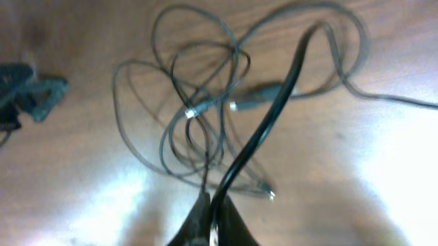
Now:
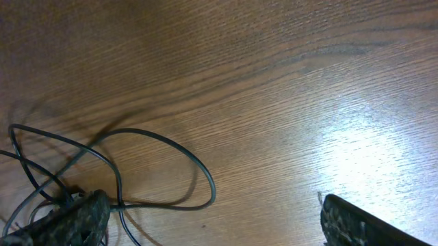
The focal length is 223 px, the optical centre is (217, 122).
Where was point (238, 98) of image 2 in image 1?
out of view
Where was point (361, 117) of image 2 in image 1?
out of view
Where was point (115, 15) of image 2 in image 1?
out of view
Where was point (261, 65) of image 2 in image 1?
out of view
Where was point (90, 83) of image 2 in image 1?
out of view
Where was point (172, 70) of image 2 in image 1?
out of view
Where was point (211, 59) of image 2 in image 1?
out of view
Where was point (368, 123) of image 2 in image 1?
out of view
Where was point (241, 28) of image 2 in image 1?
out of view
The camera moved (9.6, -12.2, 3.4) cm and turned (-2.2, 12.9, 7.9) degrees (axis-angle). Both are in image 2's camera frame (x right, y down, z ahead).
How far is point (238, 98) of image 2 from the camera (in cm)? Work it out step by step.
In image 1: out of view, so can't triangulate
Estimated depth ~ 19.0 cm
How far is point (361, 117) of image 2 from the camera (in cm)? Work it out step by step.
In image 1: out of view, so can't triangulate
Estimated depth ~ 19.0 cm
